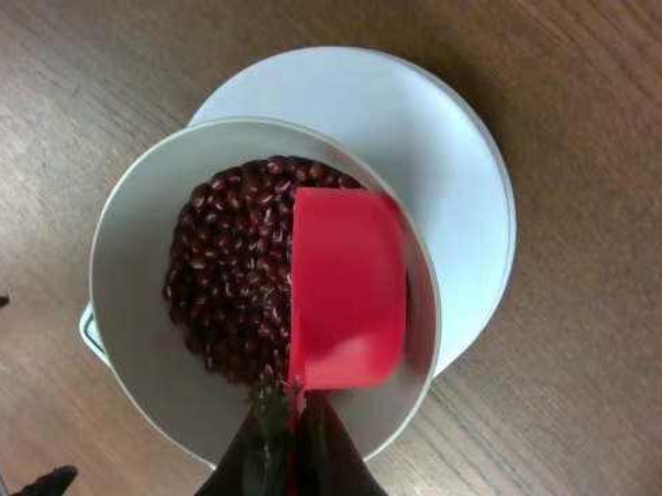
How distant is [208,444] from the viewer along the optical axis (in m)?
0.156

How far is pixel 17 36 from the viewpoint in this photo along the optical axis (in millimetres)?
239

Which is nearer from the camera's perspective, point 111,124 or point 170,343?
point 170,343

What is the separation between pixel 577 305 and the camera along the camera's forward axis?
198 mm

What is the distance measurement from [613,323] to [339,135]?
14.0 cm

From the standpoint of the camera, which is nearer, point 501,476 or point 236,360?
point 236,360

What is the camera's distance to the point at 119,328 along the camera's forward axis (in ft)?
0.509

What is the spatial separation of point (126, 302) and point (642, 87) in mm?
211

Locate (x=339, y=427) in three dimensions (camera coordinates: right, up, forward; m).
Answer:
(0.001, -0.030, 0.075)

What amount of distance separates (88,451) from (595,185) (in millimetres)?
326

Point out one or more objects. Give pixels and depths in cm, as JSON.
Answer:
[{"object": "red scoop", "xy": [344, 288], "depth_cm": 9.8}, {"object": "flat white scale", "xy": [468, 152], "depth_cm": 16.1}, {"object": "white bowl", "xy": [138, 248], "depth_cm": 15.8}]

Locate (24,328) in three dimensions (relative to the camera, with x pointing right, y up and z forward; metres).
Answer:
(-0.201, -0.053, 0.278)

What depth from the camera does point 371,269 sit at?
0.334 feet

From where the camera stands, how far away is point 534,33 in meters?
0.183

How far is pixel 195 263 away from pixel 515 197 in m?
0.135

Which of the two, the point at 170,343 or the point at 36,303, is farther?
the point at 36,303

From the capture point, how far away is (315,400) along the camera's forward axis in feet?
0.280

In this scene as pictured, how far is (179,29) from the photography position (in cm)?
21.6
